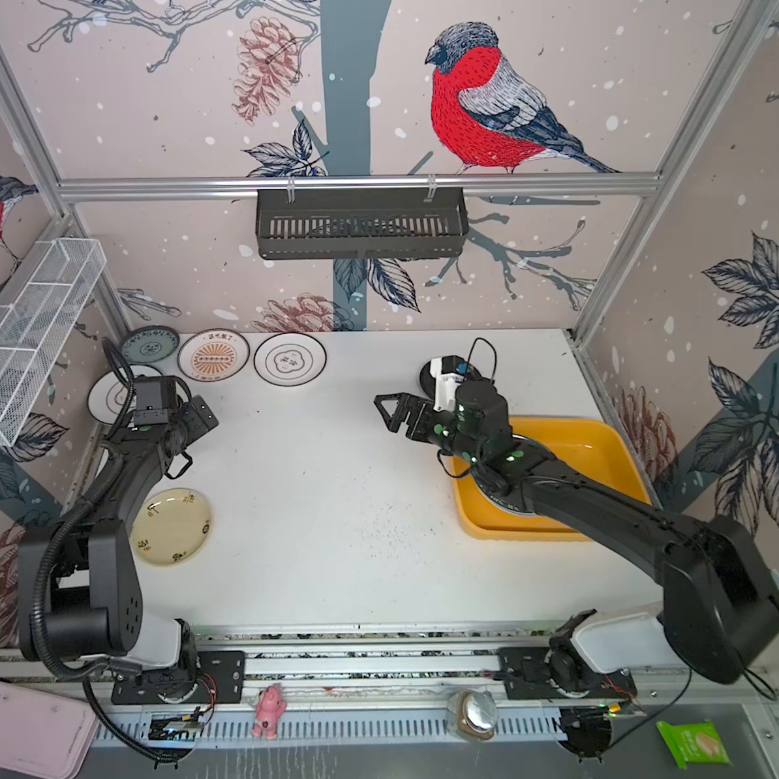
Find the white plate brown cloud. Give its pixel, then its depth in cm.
(282, 360), 116.5 cm
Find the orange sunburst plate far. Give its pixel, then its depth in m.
(209, 355), 1.185 m
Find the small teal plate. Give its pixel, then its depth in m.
(147, 344), 1.208 m
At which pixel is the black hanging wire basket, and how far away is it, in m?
(293, 222), 0.952 m
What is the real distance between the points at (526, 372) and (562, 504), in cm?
64.7
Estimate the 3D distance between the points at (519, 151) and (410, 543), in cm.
78.3
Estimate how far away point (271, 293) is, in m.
1.176
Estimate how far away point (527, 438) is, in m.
0.992
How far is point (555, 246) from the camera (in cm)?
108.1
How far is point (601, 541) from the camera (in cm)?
52.7
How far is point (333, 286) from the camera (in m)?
1.155
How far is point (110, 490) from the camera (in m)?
0.521
